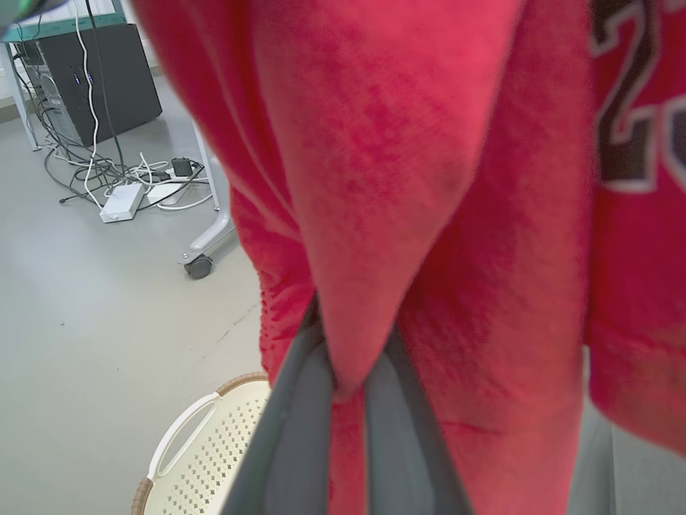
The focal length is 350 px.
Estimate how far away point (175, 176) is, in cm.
129.4
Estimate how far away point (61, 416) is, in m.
0.602
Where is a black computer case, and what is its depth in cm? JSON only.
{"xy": [50, 54], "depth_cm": 127.4}
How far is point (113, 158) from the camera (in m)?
1.467
